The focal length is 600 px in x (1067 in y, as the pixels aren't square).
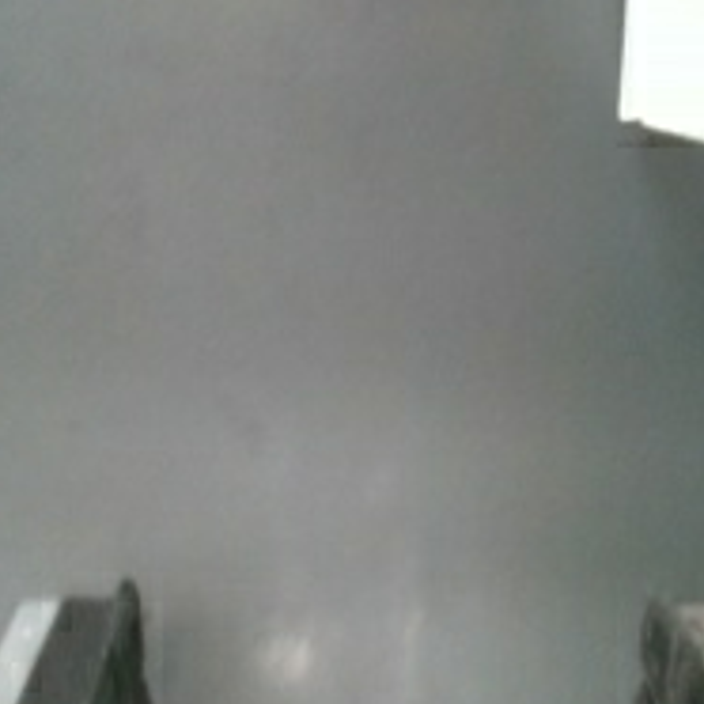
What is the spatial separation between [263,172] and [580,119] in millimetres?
82

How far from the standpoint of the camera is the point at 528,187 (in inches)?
6.15

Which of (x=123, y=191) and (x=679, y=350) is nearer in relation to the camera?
(x=123, y=191)

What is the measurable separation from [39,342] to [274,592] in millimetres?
70

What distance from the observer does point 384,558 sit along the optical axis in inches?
6.63

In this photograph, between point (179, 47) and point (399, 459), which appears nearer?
point (179, 47)

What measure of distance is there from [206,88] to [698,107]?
0.127m

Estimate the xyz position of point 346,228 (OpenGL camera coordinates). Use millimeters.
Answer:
(-1, 18, -152)

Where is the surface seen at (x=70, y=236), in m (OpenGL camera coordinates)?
(-0.068, 0.016, -0.144)

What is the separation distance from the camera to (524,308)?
161mm

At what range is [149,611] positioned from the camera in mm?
162

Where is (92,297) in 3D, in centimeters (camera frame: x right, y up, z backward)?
(-6.4, 0.8, -14.7)

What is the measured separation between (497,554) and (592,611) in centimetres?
3.2

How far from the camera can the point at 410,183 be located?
15.2 centimetres

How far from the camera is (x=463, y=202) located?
0.508 ft

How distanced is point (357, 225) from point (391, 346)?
0.021 metres

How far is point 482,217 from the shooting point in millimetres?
156

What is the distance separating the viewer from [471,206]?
15.5cm

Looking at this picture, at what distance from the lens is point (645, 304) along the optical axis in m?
0.166

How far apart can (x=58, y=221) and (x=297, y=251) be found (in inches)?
2.25
